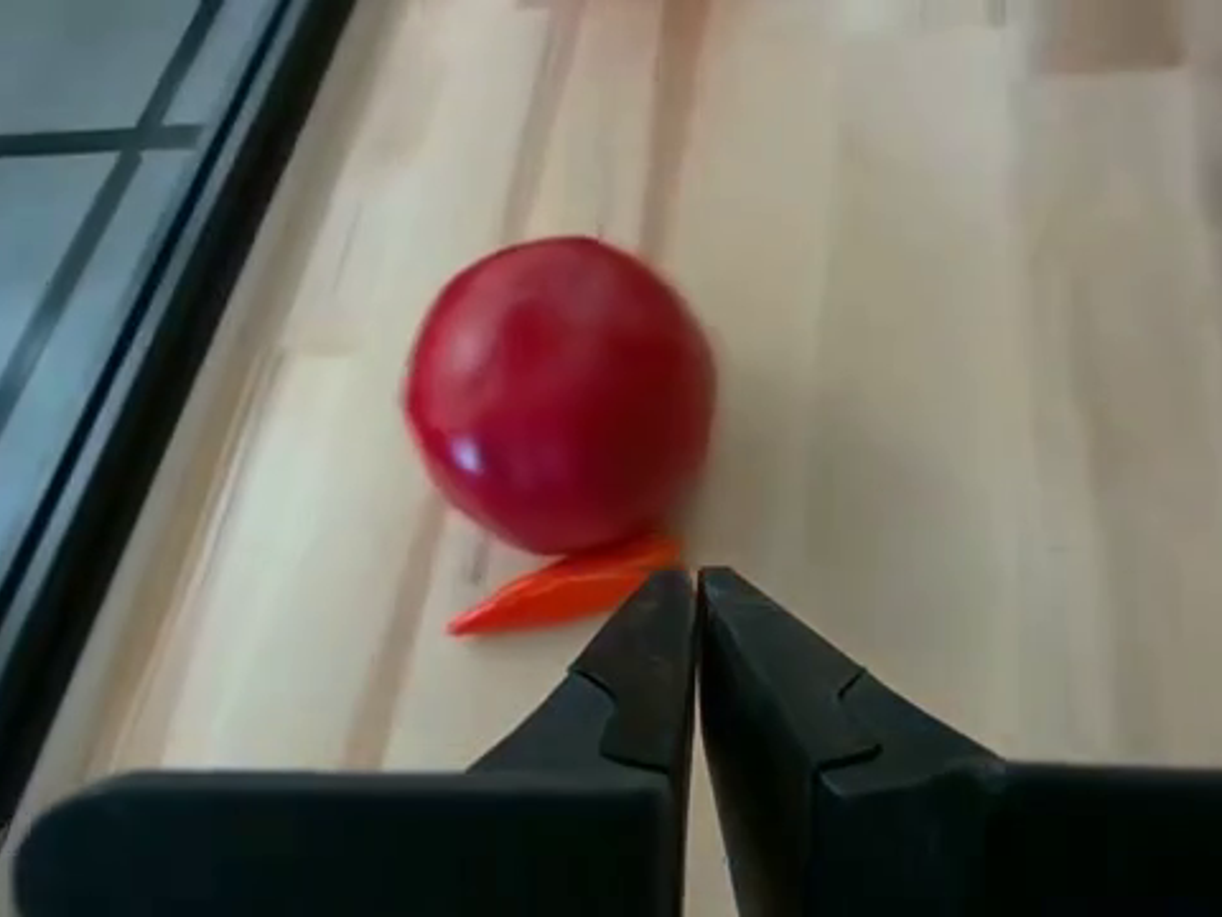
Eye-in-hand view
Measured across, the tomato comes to 0.065 m.
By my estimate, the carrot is 0.187 m from the camera.
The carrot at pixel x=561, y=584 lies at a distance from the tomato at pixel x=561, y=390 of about 0.051 m.
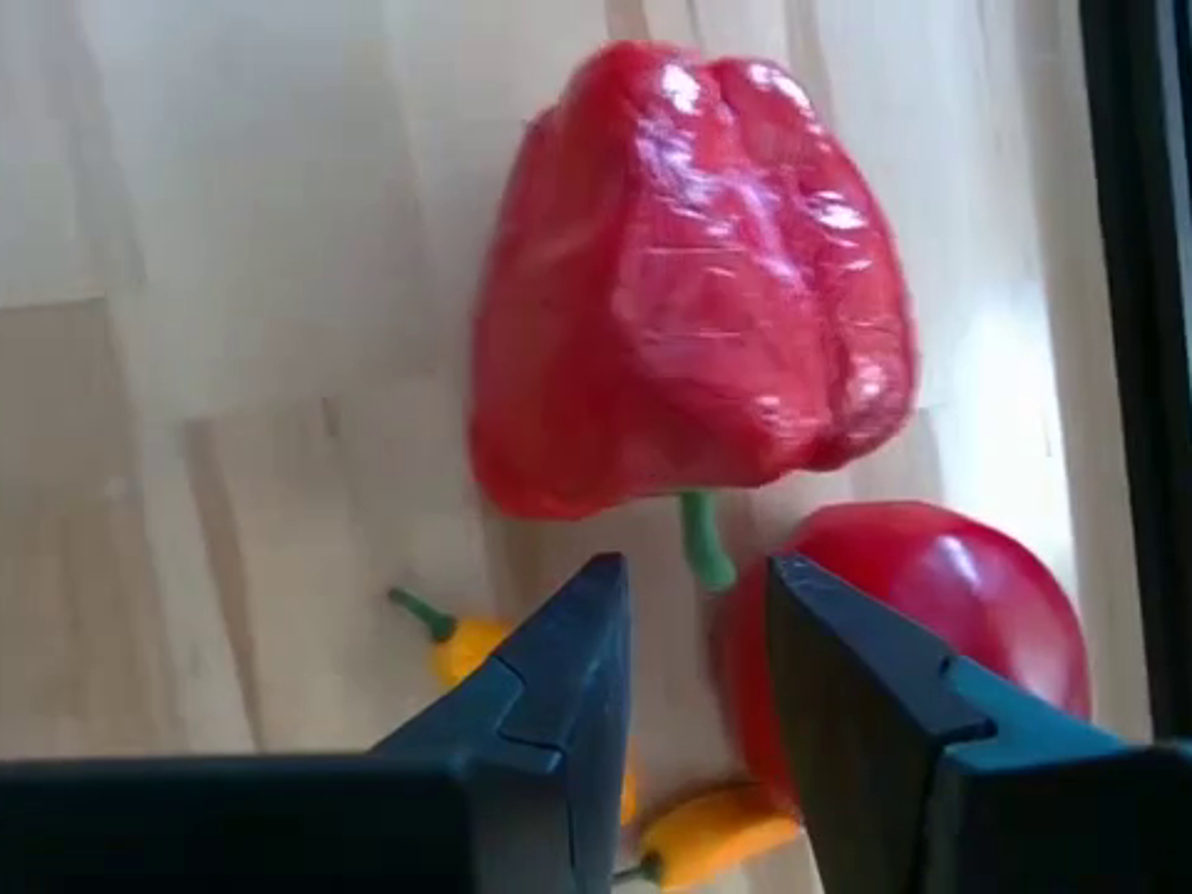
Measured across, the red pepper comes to 0.069 m.
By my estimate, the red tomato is 0.139 m from the camera.
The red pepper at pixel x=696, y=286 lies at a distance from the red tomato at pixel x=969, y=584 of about 0.075 m.
